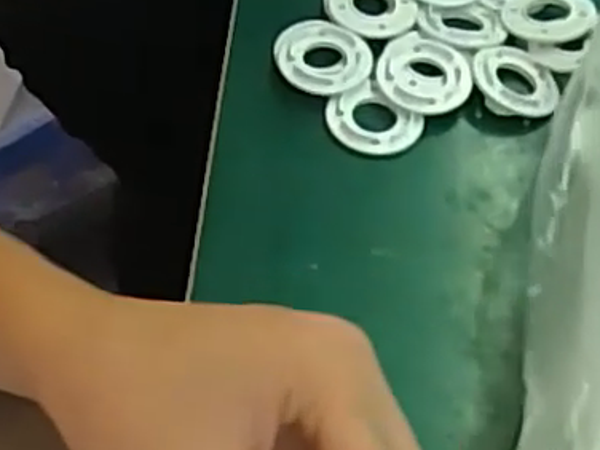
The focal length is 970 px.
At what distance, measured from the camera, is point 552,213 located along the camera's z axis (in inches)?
15.07

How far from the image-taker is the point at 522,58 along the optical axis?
1.583ft

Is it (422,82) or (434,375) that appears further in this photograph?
(422,82)

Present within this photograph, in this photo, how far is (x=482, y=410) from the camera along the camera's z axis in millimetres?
383

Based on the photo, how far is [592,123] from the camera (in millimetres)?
470

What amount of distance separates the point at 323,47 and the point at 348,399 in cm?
26.5

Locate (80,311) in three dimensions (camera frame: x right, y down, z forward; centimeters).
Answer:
(-6.4, 2.5, 28.1)

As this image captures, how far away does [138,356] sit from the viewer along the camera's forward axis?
26.6cm

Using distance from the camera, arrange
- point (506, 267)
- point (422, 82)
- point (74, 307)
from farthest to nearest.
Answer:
1. point (422, 82)
2. point (506, 267)
3. point (74, 307)

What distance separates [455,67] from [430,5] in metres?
0.048

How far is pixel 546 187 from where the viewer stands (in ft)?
1.262

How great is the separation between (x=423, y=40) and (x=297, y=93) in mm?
69

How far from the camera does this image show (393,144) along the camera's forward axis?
45.1 centimetres

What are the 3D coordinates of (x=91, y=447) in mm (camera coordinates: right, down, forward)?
(-58, 62, 268)

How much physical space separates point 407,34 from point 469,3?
0.043 meters

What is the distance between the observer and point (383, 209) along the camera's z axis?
17.01 inches

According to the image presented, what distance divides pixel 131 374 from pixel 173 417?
1.7cm

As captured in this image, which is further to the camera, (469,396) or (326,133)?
(326,133)

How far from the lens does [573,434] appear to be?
0.306 metres

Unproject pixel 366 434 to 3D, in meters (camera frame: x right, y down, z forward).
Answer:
(0.016, 0.052, 0.245)

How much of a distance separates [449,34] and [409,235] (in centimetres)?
11.9

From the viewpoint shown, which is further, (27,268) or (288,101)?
(288,101)

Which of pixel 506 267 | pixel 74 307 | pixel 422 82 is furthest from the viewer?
pixel 422 82
